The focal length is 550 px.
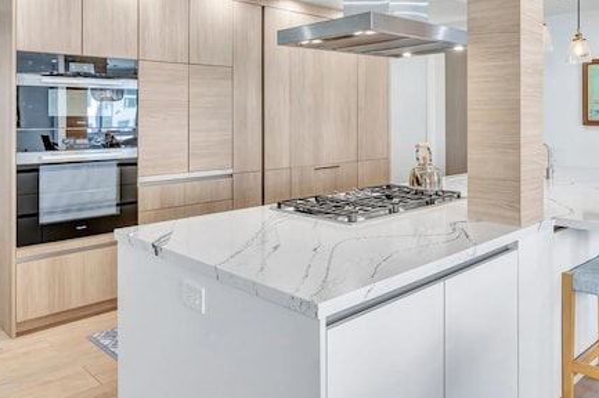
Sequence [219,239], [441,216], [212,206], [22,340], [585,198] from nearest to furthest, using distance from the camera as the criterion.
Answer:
[219,239], [441,216], [585,198], [22,340], [212,206]

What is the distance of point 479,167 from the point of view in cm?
226

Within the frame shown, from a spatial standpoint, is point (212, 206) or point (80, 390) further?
point (212, 206)

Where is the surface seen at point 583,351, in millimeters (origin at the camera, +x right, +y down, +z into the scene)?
(1396, 752, 2666)

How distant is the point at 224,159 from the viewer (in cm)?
432

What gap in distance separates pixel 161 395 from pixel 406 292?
36.4 inches

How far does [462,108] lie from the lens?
5.73m

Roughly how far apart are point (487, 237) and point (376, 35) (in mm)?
1094

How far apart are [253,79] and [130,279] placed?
2736 millimetres

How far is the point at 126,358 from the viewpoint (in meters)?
2.08

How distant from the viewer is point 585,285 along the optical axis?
7.45 ft

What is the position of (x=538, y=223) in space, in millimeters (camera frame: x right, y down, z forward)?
(968, 98, 2186)

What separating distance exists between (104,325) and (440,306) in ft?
8.80

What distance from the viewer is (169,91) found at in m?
3.96

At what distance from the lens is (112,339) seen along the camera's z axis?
3.46 m

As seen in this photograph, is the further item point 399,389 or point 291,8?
point 291,8

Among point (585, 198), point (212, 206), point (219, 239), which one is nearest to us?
point (219, 239)

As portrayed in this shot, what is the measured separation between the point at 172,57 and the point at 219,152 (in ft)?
2.55

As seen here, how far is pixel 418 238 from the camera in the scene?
192 centimetres

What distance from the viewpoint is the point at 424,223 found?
2.21 metres

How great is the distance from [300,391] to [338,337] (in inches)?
6.3

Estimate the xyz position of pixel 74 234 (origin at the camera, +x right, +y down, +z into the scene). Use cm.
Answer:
(-146, 23, 371)

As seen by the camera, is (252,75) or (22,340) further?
(252,75)
